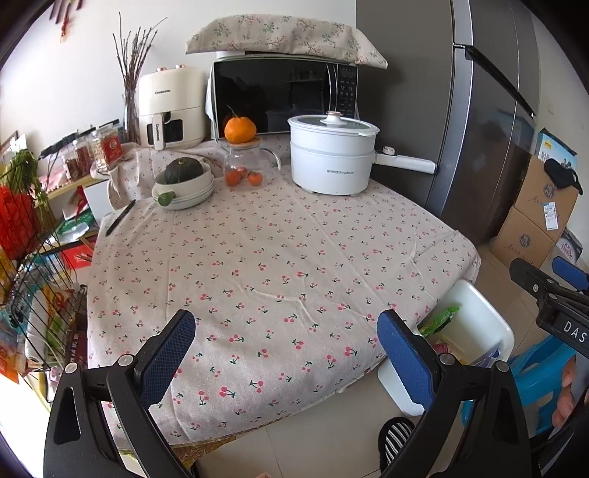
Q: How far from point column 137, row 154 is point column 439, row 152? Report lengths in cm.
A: ~94.0 centimeters
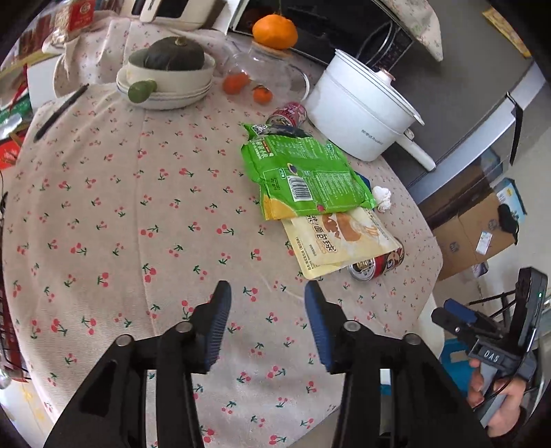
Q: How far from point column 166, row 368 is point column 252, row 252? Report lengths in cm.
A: ~16.9 centimeters
